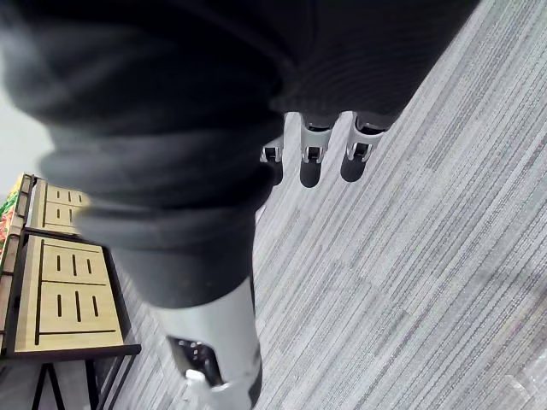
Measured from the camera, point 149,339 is 132.7 centimetres away.
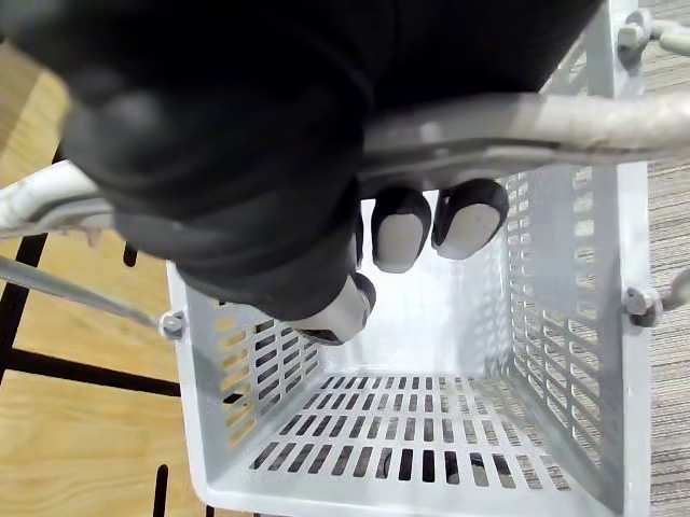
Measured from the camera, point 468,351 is 36.7 centimetres away.
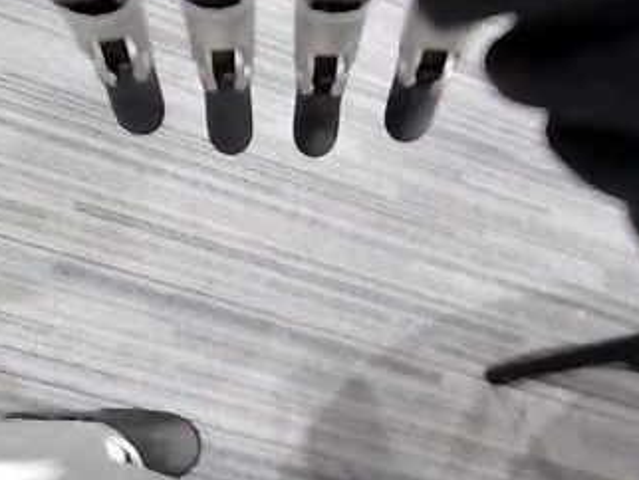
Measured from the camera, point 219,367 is 58.0 centimetres away.
